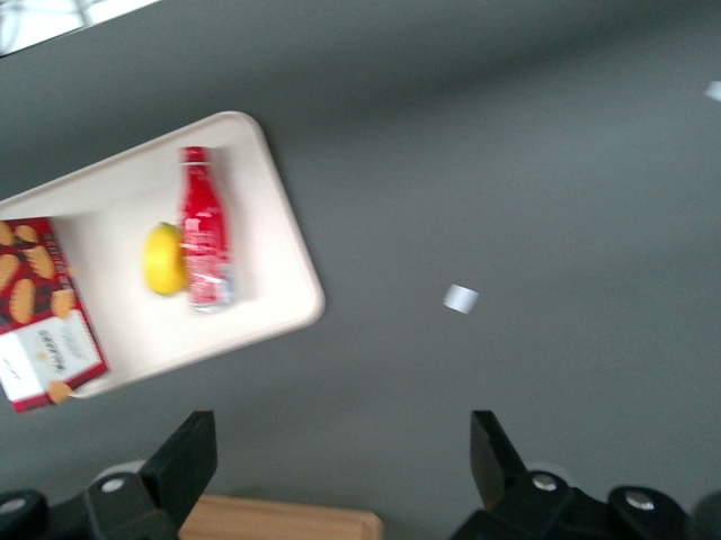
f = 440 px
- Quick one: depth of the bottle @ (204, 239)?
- Roughly 19.3 inches.
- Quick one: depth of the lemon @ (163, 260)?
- Roughly 19.2 inches.
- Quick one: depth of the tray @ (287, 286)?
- Roughly 21.0 inches.
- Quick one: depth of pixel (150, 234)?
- Roughly 19.4 inches.
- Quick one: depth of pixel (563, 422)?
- Roughly 21.5 inches.
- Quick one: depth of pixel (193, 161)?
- Roughly 19.3 inches.
